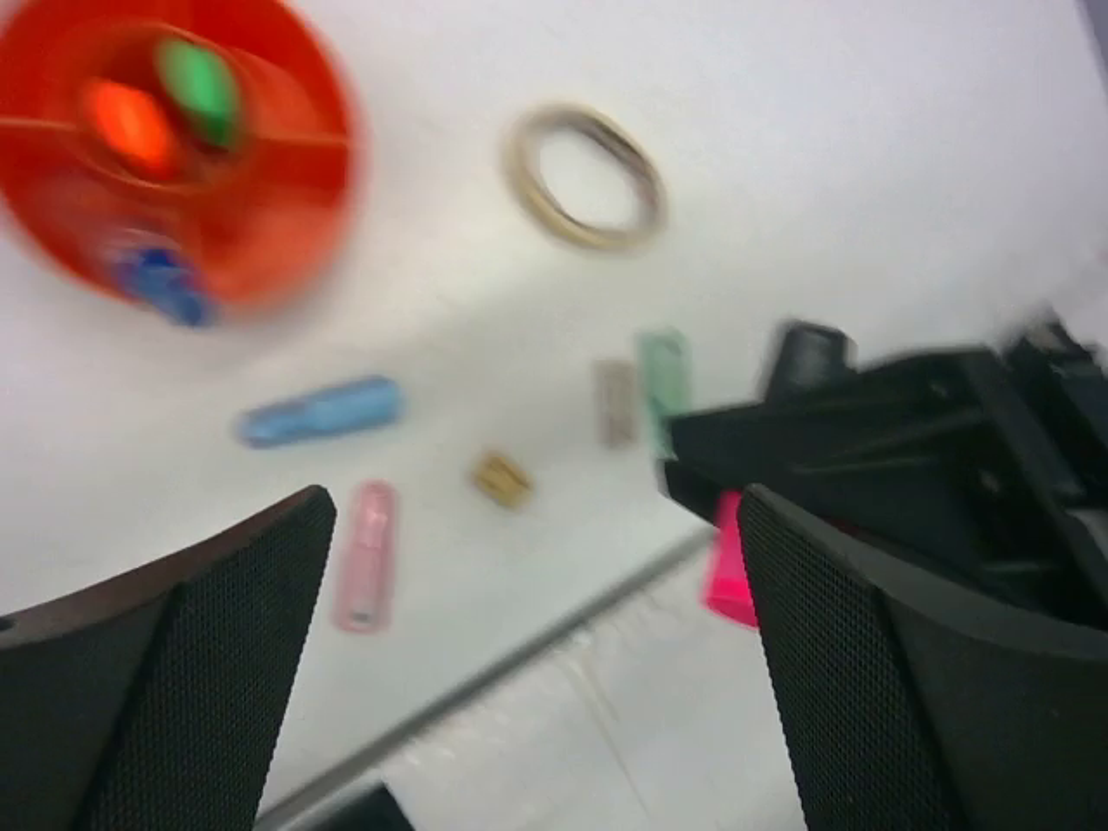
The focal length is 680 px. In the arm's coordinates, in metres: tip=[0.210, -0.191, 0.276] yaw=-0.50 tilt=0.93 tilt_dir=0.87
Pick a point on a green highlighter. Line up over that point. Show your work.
Green highlighter: at (198, 78)
Spot straight below the gripper: (431, 489)
Gap right in the picture: about -0.113 m
Gap up in the picture: about 0.186 m
Picture right, in the arm's axes = (cos(yaw), sin(yaw)) = (cos(-0.50), sin(-0.50)) = (0.878, -0.479)
Picture up, in the arm's axes = (-sin(yaw), cos(yaw)) = (0.479, 0.878)
Move = gap right * picture right + gap up * picture up = -0.113 * (0.878, -0.479) + 0.186 * (0.479, 0.878) = (-0.010, 0.217) m
New position = tip + move = (0.210, -0.191) + (-0.010, 0.217) = (0.200, 0.026) m
Distance to move = sqrt((-0.010)^2 + 0.217^2) = 0.217 m
Lined up to begin with (within 0.02 m)? 0.217 >= 0.02, so no
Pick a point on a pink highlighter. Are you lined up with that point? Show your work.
Pink highlighter: at (729, 598)
Spot straight below the gripper: (431, 489)
Gap right in the picture: about 0.059 m
Gap up in the picture: about -0.020 m
Picture right, in the arm's axes = (cos(yaw), sin(yaw)) = (cos(-0.50), sin(-0.50)) = (0.878, -0.479)
Picture up, in the arm's axes = (-sin(yaw), cos(yaw)) = (0.479, 0.878)
Move = gap right * picture right + gap up * picture up = 0.059 * (0.878, -0.479) + (-0.020) * (0.479, 0.878) = (0.042, -0.046) m
New position = tip + move = (0.210, -0.191) + (0.042, -0.046) = (0.252, -0.237) m
Distance to move = sqrt(0.042^2 + (-0.046)^2) = 0.062 m
Lined up (within 0.02 m)? 0.062 >= 0.02, so no
